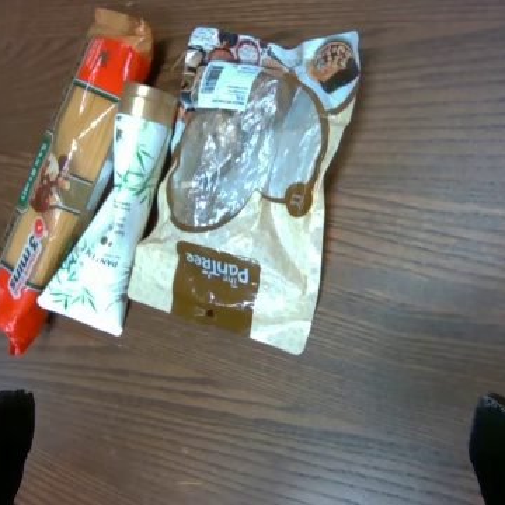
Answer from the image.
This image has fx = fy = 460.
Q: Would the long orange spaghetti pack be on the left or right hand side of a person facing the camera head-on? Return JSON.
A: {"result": "right"}
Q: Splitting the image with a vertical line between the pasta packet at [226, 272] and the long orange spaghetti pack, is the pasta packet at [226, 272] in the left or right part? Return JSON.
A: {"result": "right"}
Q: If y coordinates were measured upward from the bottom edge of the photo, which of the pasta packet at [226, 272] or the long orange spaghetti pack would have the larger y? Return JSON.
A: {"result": "the long orange spaghetti pack"}
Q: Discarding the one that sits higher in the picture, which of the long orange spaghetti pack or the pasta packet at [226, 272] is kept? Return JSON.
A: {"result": "the pasta packet"}
